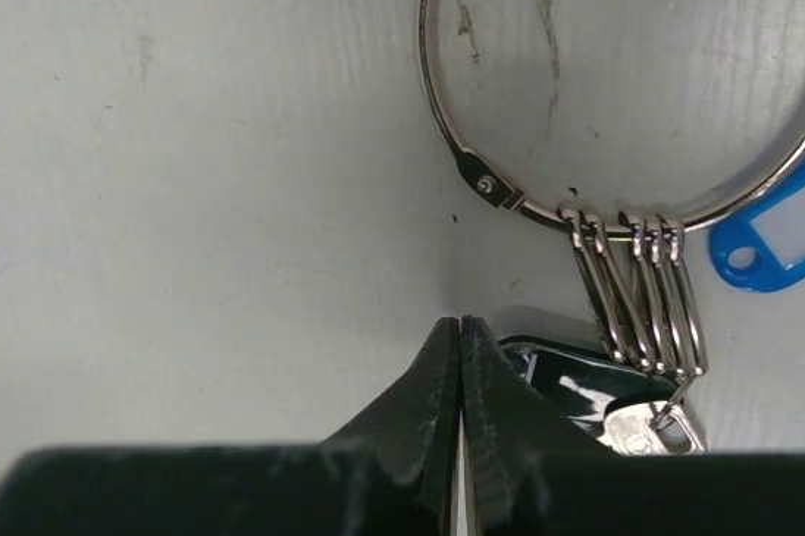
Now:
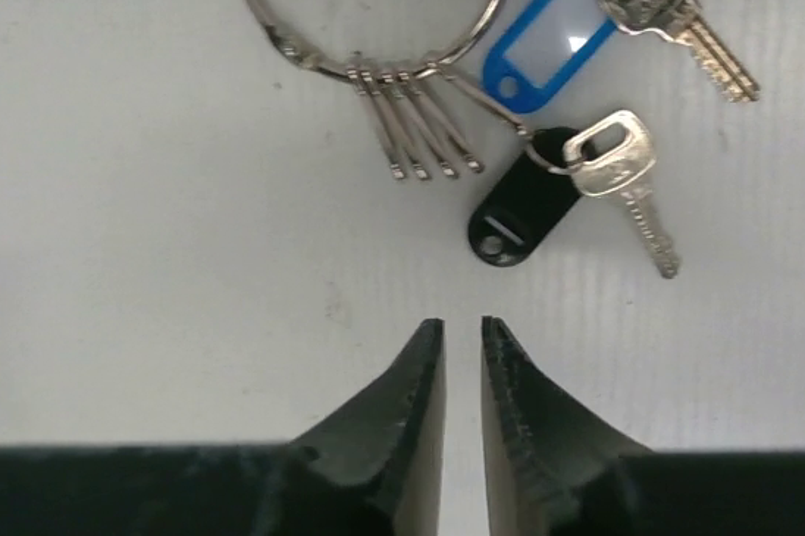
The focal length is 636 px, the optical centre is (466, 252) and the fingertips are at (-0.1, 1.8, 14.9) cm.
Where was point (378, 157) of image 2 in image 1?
[580, 324]
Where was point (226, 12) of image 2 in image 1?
[397, 120]
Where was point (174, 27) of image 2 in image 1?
[323, 132]
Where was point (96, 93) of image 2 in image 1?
[210, 200]
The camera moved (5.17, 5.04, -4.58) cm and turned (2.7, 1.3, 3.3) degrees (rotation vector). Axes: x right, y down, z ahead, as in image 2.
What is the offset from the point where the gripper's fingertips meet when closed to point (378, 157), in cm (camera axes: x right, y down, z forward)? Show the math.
Same point in image 1: (580, 324)
Lens distortion: small
Without the rotation = (580, 324) rotated by (-2.7, -1.3, -3.3) degrees = (571, 348)
Shift in x = 571 - 378 = 193 px
Pixels from centre = 571 - 466 = 105 px
Depth = (focal length × move right - pixels from centre × move ahead) / shift = (636 × 5.17 - 105 × (-4.58)) / 193 = (3288.12 - (-480.9)) / 193 = 3769.02 / 193 = 19.5 cm
Right of the camera = (x - centre x) × depth / focal length = (378 - 466) × 19.5 / 636 = -2.7 cm
Down from the camera = (y - centre y) × depth / focal length = (157 - 252) × 19.5 / 636 = -2.9 cm
Offset = (right, down, depth) - fingertips = (-2.7, -2.9, 19.5) - (-0.1, 1.8, 14.9) = (-2.6, -4.7, 4.6) cm
Is that point where the fingertips would close? no
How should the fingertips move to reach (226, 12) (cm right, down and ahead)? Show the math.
Same point in image 1: (397, 120)
Lens distortion: small
Without the rotation = (397, 120) rotated by (-2.7, -1.3, -3.3) degrees = (376, 155)
Shift in x = 376 - 226 = 150 px
Pixels from centre = 376 - 466 = -90 px
Depth = (focal length × move right - pixels from centre × move ahead) / shift = (636 × 5.17 - (-90) × (-4.58)) / 150 = (3288.12 - 412.2) / 150 = 2875.92 / 150 = 19.2 cm
Right of the camera = (x - centre x) × depth / focal length = (226 - 466) × 19.2 / 636 = -7.2 cm
Down from the camera = (y - centre y) × depth / focal length = (12 - 252) × 19.2 / 636 = -7.2 cm
Offset = (right, down, depth) - fingertips = (-7.2, -7.2, 19.2) - (-0.1, 1.8, 14.9) = (-7.1, -9.0, 4.3) cm
Is that point where the fingertips would close? no
